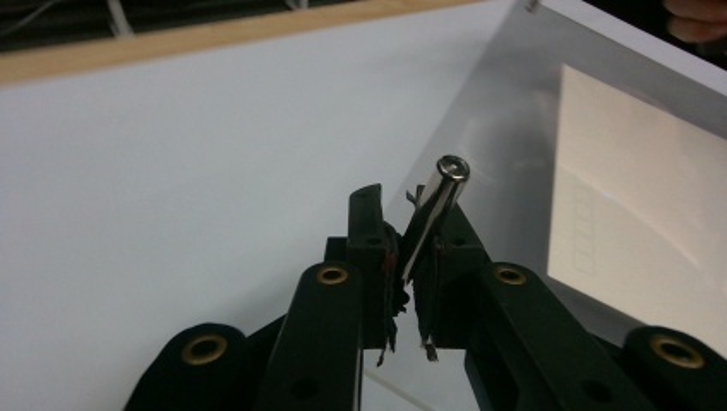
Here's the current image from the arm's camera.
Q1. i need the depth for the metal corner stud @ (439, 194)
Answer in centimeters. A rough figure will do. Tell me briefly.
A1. From where the picture was taken, the metal corner stud @ (439, 194) is about 8 cm away.

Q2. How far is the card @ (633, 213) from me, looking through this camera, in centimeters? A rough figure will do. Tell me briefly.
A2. Relative to the camera, the card @ (633, 213) sits at a depth of 25 cm.

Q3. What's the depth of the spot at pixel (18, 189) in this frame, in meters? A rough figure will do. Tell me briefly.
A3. The estimated depth of the spot at pixel (18, 189) from the camera is 0.20 m.

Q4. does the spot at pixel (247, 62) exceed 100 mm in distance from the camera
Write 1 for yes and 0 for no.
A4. 1

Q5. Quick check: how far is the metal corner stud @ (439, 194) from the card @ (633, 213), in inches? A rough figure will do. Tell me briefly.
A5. The card @ (633, 213) lies at a distance from the metal corner stud @ (439, 194) of about 10 in.

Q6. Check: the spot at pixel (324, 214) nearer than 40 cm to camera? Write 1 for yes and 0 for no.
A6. 1

